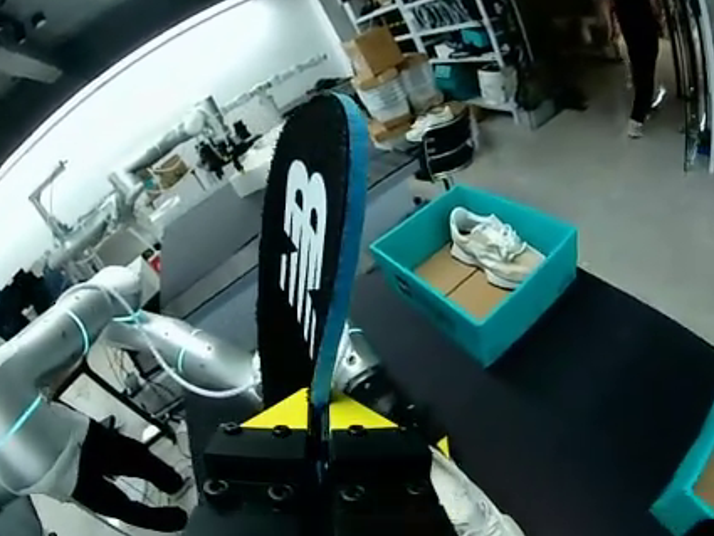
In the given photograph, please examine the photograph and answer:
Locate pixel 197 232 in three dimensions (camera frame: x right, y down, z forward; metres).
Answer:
(-0.925, -0.205, 1.902)

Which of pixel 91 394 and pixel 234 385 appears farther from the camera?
pixel 91 394

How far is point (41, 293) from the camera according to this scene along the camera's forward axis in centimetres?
329.7

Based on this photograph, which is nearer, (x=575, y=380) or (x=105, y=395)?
(x=575, y=380)

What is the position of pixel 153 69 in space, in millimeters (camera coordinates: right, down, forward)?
(-2486, -2505, 3373)

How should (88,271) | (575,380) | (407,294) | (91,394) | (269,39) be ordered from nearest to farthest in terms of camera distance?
(575,380) → (407,294) → (88,271) → (91,394) → (269,39)

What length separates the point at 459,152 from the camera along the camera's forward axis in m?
1.670

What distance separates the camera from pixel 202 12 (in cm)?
322.1

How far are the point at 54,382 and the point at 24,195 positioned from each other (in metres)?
4.881

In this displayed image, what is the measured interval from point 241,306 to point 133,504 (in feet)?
3.249

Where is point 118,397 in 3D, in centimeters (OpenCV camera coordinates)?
(-129.5, 73.3, 153.0)

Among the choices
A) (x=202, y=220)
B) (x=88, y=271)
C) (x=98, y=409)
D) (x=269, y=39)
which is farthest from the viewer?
(x=269, y=39)

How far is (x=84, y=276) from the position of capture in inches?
63.85

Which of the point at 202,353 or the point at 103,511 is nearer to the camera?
the point at 202,353

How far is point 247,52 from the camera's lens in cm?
382.8

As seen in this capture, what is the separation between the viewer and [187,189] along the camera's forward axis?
3.926 metres

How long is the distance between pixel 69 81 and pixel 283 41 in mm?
2911

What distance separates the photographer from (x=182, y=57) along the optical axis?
348.3 centimetres

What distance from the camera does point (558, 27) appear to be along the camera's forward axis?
3722mm

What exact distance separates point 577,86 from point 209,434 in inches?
175.20

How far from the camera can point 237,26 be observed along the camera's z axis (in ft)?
11.888

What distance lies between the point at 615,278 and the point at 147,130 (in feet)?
15.883

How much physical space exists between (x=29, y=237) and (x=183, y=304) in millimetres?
4251
